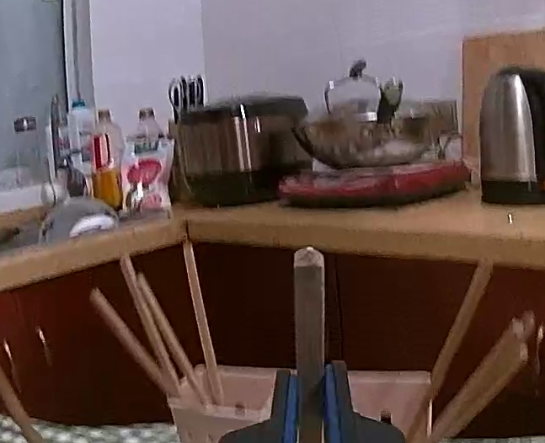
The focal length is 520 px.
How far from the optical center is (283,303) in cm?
88.6

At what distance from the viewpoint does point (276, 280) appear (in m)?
0.89

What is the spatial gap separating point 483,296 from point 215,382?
39.9cm

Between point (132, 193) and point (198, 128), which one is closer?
point (198, 128)

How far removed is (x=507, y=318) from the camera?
61.1cm

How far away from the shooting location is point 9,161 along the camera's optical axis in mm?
1456

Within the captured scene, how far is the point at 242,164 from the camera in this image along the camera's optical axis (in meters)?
1.10

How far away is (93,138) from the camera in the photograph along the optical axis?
130.3 centimetres

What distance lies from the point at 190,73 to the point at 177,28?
0.17m

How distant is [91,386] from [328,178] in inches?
22.94

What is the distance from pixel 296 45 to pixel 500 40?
631 millimetres

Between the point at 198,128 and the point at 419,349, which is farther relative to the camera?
the point at 198,128

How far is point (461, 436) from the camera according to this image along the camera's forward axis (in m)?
0.68

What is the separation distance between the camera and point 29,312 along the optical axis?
783 mm

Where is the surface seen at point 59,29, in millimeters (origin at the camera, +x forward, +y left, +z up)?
(1564, 723, 652)

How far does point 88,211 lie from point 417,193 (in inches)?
26.41

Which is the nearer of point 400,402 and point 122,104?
point 400,402

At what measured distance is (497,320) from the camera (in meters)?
0.62

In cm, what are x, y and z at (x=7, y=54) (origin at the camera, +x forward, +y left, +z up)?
(144.2, 85.1, 54.2)

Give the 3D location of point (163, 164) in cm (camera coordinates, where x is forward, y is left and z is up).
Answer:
(128.6, 27.4, 14.5)

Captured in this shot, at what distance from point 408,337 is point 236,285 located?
364mm

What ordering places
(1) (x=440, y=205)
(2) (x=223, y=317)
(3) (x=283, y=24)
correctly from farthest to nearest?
(3) (x=283, y=24) > (2) (x=223, y=317) > (1) (x=440, y=205)

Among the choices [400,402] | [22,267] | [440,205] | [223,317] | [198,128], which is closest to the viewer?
[400,402]
